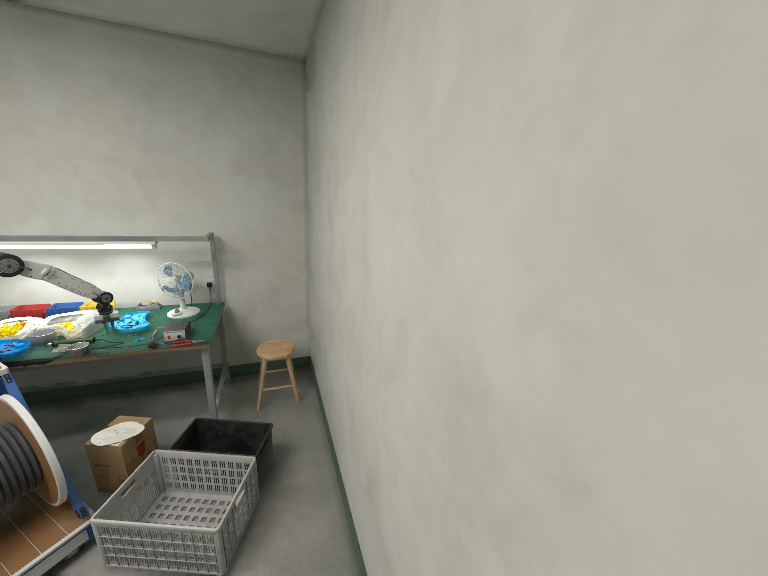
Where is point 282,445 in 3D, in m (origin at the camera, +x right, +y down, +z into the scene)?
(-0.699, 1.085, 2.106)

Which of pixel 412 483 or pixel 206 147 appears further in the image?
pixel 206 147

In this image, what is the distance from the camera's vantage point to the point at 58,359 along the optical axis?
1.639 metres

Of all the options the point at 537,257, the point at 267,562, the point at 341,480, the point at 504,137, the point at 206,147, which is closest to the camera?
the point at 537,257

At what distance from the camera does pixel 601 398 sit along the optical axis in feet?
1.069

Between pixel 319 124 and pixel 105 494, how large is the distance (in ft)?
8.062

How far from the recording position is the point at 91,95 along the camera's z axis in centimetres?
193.8

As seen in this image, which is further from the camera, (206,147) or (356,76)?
(206,147)

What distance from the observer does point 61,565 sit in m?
1.393

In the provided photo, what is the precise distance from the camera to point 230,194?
7.758 ft

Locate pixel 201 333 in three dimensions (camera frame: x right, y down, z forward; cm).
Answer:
(-119.8, 29.9, 200.6)

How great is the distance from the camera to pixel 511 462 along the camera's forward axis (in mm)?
458

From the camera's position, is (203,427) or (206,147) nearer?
(203,427)

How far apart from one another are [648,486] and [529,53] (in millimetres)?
501

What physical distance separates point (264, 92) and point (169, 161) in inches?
33.21

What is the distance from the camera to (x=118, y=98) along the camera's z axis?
1.985m

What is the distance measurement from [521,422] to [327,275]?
61.64 inches

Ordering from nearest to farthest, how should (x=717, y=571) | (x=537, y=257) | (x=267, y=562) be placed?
1. (x=717, y=571)
2. (x=537, y=257)
3. (x=267, y=562)

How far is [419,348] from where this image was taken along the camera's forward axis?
73.1 centimetres

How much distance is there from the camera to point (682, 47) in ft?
0.816

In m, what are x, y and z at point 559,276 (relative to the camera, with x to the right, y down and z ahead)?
(0.210, -0.014, 0.366)

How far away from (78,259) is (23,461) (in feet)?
4.705

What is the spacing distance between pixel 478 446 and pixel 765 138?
0.507 metres
